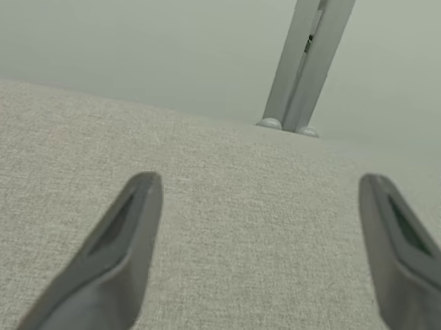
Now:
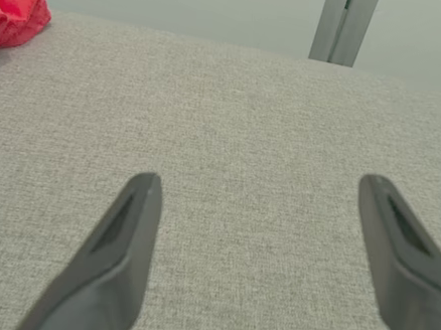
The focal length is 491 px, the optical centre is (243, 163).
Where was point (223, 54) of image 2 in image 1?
[168, 130]
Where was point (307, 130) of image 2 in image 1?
[258, 227]
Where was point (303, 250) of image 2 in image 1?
out of view
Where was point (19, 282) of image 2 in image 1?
out of view
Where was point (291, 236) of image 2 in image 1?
out of view
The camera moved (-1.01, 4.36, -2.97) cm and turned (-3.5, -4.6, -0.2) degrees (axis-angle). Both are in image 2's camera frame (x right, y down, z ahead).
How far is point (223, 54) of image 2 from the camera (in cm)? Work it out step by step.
Match in image 1: (168, 130)
Lens distortion: small
Corrected for the turn = (168, 130) rotated by (3.5, 4.6, 0.2) degrees = (208, 100)
Parallax in y = 100 − 54 = 46 px
Pixels from centre = 100 − 163 = -63 px
Depth = (focal length × move down − pixels from centre × move ahead) ÷ parallax = (491 × 4.36 − (-63) × (-2.97)) ÷ 46 = (2140.76 − 187.11) ÷ 46 = 1953.65 ÷ 46 = 42.5 cm
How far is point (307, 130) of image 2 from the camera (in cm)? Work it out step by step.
Match in image 1: (258, 227)
Lens distortion: small
Corrected for the turn = (258, 227) rotated by (3.5, 4.6, 0.2) degrees = (297, 197)
Parallax in y = 197 − 130 = 67 px
Pixels from centre = 197 − 163 = 34 px
Depth = (focal length × move down − pixels from centre × move ahead) ÷ parallax = (491 × 4.36 − 34 × (-2.97)) ÷ 67 = (2140.76 − (-100.98)) ÷ 67 = 2241.74 ÷ 67 = 33.5 cm
